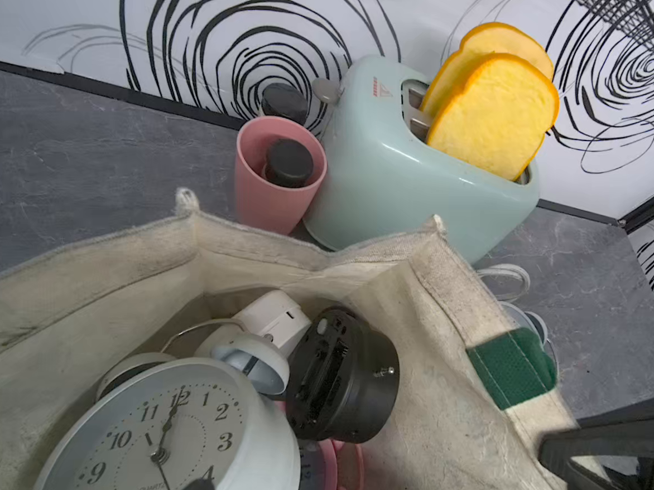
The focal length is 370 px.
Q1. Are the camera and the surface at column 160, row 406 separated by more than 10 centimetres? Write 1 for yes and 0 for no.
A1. 1

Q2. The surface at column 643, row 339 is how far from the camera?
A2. about 0.552 metres

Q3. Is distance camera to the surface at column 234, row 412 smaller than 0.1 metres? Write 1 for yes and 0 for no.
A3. 0

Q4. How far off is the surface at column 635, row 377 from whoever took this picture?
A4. about 0.501 metres

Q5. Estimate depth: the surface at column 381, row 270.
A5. about 0.228 metres

